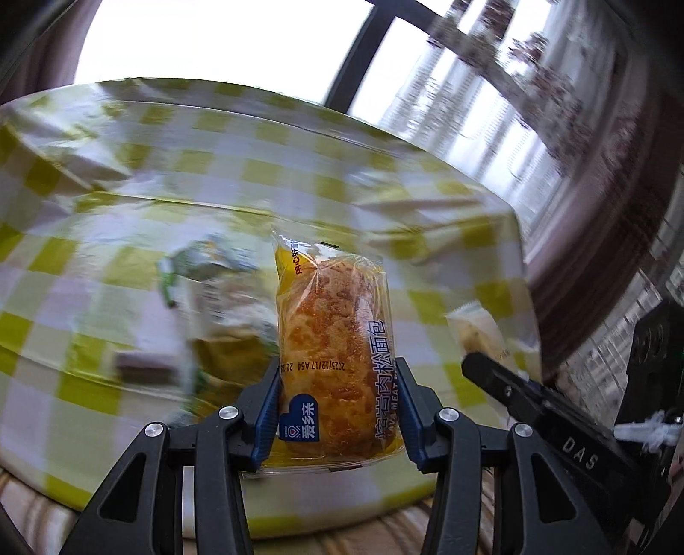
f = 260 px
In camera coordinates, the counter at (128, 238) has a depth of 0.208 m.
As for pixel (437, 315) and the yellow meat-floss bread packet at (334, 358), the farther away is pixel (437, 315).
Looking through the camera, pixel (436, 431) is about 0.072 m away.
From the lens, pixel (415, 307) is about 0.309 m away.
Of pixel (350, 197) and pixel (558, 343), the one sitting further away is pixel (558, 343).
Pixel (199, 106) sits 0.346 m from the camera.
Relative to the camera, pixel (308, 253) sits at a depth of 0.134 m.
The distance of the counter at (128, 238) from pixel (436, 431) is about 0.303 m.
